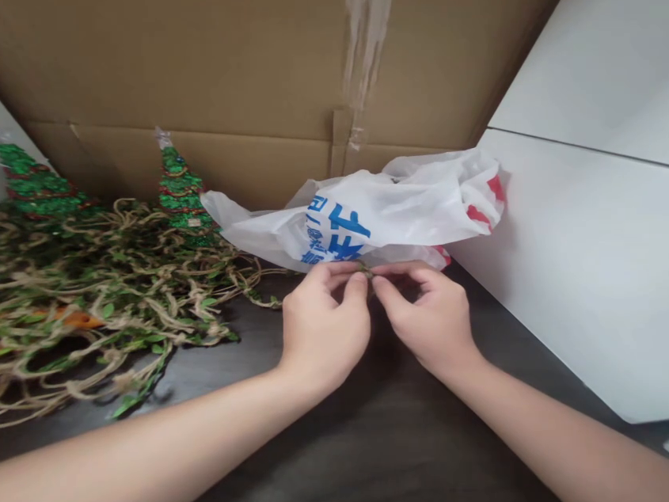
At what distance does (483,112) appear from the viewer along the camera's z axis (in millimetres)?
321

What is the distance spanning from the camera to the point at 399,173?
0.315 meters

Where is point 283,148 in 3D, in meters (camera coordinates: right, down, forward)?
(-0.073, -0.194, 0.354)

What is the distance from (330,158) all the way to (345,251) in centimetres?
21.0

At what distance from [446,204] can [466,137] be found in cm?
22.6

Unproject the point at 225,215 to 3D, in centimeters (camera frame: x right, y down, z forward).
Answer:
(-13.0, -5.7, 29.8)

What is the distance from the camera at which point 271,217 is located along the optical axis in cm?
23.8

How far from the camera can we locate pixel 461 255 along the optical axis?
1.247 feet

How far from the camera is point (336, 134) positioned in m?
0.331

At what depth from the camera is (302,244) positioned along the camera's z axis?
26.4 centimetres

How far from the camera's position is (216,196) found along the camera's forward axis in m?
0.306

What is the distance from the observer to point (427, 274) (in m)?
0.235

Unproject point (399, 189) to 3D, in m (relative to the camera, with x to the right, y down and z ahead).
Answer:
(0.056, -0.069, 0.213)

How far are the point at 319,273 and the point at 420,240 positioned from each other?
0.325 feet

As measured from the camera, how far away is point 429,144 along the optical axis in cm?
35.4

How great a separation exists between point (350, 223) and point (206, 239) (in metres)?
0.249
